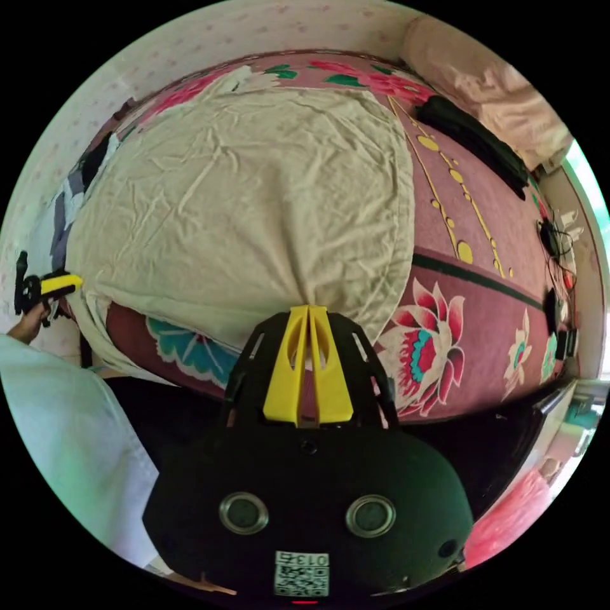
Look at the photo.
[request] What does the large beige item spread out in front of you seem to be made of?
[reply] Fabric
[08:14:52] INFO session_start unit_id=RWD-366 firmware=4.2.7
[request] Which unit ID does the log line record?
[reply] The log line records the unit ID RWD-366.
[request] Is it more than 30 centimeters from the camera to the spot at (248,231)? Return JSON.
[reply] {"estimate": false}
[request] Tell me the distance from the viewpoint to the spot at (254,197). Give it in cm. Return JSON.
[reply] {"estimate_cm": 21.3}
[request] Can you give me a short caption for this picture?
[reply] Gripper pinching beige cloth on a floral bedspread
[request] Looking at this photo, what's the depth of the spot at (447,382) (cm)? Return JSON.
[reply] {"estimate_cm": 21.4}
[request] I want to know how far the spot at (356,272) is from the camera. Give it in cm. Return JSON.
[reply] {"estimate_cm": 21.0}
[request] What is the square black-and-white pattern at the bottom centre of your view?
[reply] A QR code
